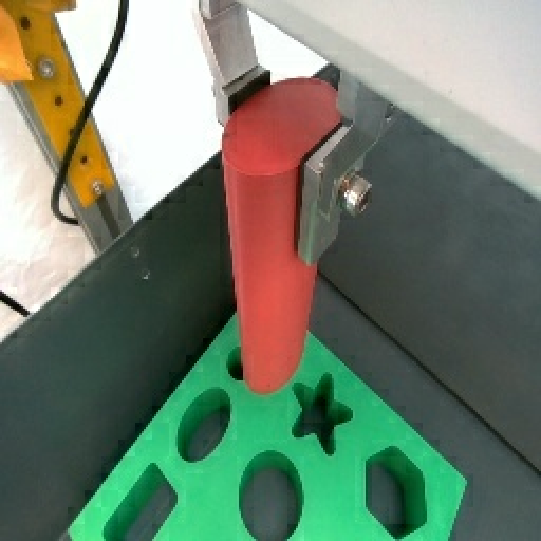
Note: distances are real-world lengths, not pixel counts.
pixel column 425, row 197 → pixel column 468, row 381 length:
15.1 cm.
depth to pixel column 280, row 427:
28.9 cm.
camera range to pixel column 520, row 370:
31.6 cm.
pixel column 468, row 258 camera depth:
33.4 cm.
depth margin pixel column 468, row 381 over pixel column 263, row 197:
21.7 cm.
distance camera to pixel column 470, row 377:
33.9 cm.
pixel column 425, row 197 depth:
35.1 cm.
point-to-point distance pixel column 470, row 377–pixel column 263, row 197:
32.1 cm.
